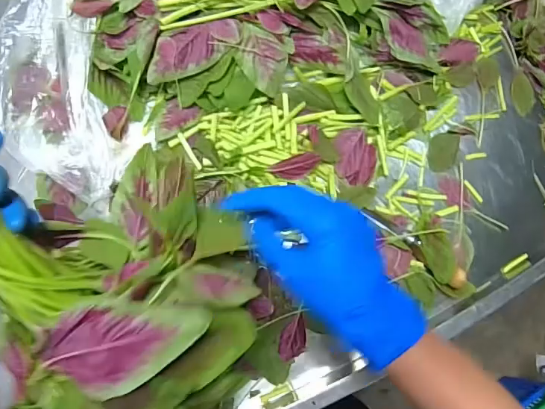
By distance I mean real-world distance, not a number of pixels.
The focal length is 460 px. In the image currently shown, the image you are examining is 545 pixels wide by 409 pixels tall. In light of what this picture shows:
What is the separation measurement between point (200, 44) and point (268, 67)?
0.085 m

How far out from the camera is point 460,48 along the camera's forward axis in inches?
22.77

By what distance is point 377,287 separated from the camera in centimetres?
31.9

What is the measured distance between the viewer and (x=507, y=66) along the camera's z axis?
0.609 meters

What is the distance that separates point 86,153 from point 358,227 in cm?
34.5

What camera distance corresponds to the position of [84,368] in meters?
0.277

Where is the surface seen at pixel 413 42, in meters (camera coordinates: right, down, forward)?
(0.183, -0.210, 0.552)

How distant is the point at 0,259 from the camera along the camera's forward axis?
0.261 meters

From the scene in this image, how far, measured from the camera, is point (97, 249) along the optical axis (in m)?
0.338

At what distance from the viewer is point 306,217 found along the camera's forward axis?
0.333m

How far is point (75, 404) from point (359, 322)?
21.0 cm

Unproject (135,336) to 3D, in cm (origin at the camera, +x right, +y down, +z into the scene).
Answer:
(-9.0, 8.7, 28.6)

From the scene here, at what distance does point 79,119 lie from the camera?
1.673ft

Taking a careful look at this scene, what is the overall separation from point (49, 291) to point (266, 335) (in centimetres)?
28.1

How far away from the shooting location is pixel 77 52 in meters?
0.510

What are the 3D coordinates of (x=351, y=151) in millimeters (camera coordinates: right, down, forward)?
(95, -64, 548)
